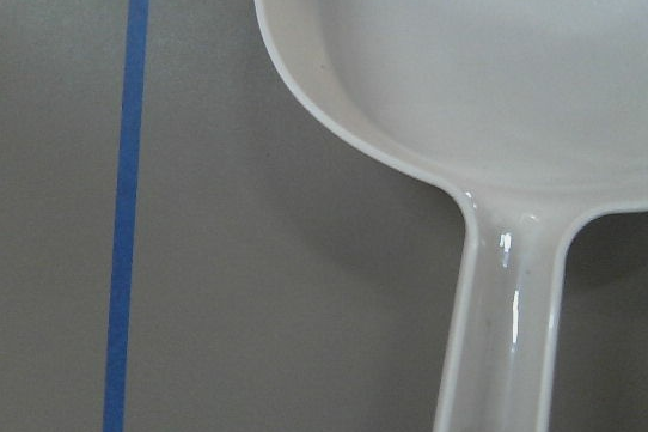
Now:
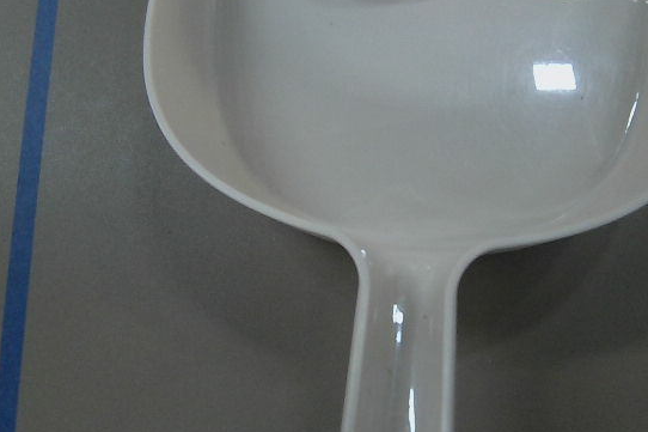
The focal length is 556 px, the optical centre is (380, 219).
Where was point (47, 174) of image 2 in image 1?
[150, 87]
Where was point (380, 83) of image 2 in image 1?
[489, 6]
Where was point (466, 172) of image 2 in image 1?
[574, 112]
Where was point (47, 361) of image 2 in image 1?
[154, 268]
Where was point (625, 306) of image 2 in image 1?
out of view
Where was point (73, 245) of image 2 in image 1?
[176, 161]
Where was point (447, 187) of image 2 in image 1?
[552, 126]
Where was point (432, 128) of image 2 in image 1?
[541, 60]
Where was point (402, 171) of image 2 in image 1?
[505, 106]
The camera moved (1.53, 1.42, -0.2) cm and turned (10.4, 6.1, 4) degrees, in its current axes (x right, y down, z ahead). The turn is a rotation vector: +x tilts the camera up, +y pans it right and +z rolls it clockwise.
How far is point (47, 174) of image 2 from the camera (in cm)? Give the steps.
In image 1: (150, 87)
Lens distortion: small
Without the rotation = (150, 87) rotated by (-10.4, -6.1, -4) degrees = (78, 205)
Shift in x = 78 - 47 = 31 px
Pixels from centre = 78 - 380 = -302 px
Depth = (focal length · move right - pixels from centre · move ahead) / shift = (556 · 1.53 - (-302) · (-0.2)) / 31 = (850.68 - 60.4) / 31 = 790.28 / 31 = 25.5 cm
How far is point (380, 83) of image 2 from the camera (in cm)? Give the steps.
In image 1: (489, 6)
Lens distortion: small
Without the rotation = (489, 6) rotated by (-10.4, -6.1, -4) degrees = (414, 113)
Shift in x = 414 - 380 = 34 px
Pixels from centre = 414 - 380 = 34 px
Depth = (focal length · move right - pixels from centre · move ahead) / shift = (556 · 1.53 - 34 · (-0.2)) / 34 = (850.68 - (-6.8)) / 34 = 857.48 / 34 = 25.2 cm
